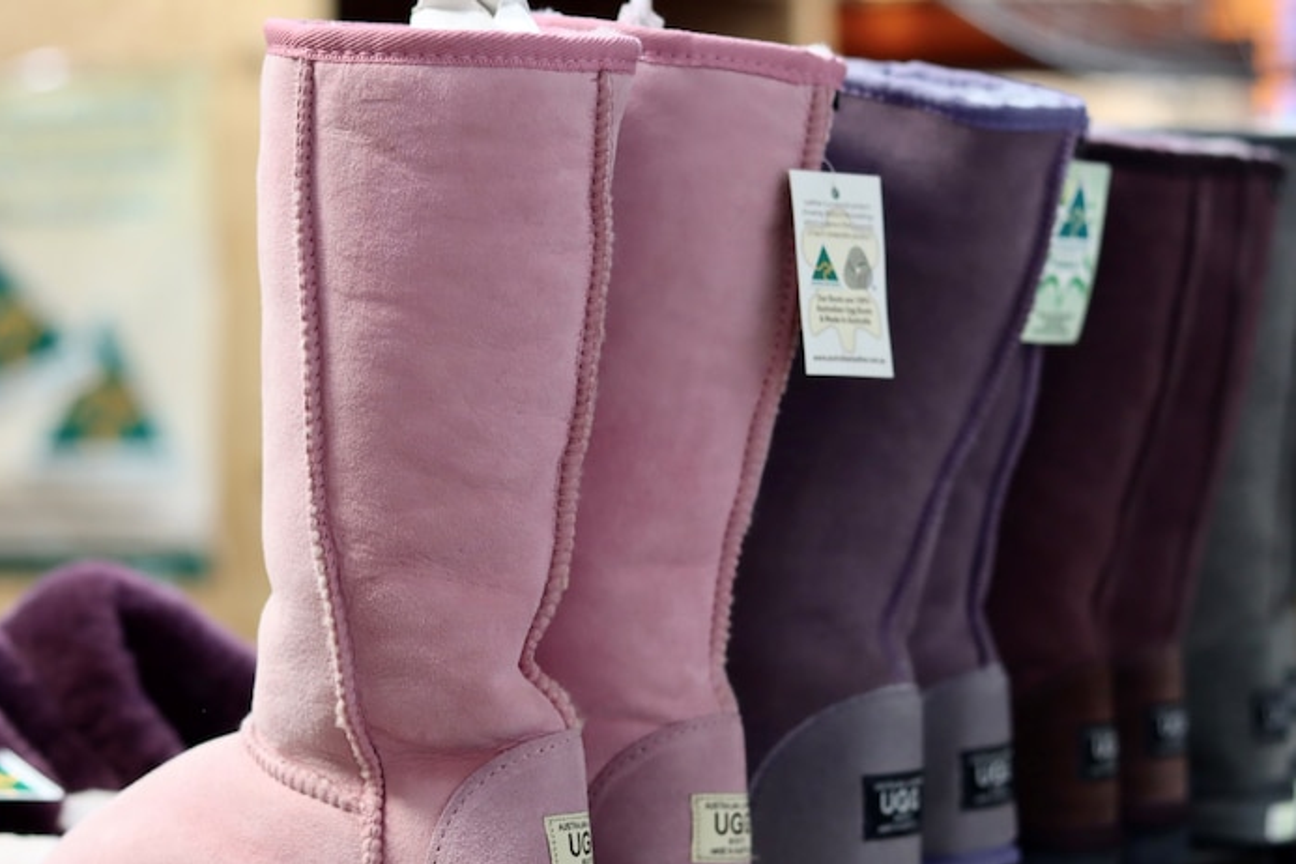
Q: The sheepskin slipper near [126, 672] or the pink ugg boot near [388, 584], farther from camera?
A: The sheepskin slipper.
Q: Please tell me the depth of the purple ugg boot near [879, 504] as seen from the camera.
A: 1.61m.
Q: What's the range from the camera to the green hang tag near [842, 273]?
A: 1.53m.
